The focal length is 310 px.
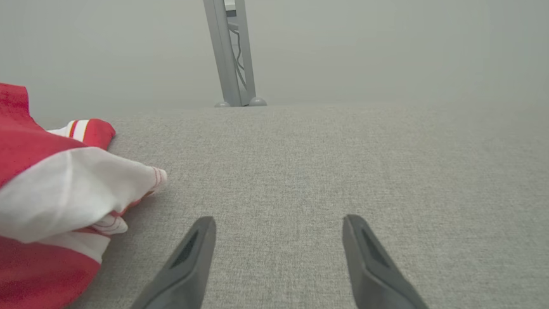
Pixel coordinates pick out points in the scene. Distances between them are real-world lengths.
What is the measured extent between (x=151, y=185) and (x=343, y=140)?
16.9 centimetres

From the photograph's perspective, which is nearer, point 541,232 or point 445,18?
point 541,232

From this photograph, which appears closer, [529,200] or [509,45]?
[529,200]

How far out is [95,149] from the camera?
0.15 meters

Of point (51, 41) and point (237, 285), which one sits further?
point (51, 41)

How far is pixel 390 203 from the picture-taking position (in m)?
0.21

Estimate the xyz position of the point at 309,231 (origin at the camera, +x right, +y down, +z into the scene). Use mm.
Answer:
(22, 48, 193)

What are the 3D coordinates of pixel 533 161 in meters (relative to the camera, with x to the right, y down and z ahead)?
(0.202, 0.005, 0.241)

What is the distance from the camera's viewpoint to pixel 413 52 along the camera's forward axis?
0.60m

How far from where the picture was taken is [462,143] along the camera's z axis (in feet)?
0.89

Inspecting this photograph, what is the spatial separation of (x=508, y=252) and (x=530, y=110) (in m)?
0.22

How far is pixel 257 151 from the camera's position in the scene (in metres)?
0.27

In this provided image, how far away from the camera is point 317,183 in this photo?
0.23m

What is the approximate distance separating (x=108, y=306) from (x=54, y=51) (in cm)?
64.3

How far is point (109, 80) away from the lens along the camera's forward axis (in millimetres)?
654

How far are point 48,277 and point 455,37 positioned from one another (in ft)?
2.20

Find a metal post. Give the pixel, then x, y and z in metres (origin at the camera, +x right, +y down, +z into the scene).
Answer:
(224, 26), at (-0.092, -0.234, 0.592)

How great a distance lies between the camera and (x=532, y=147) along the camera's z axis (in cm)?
25.9
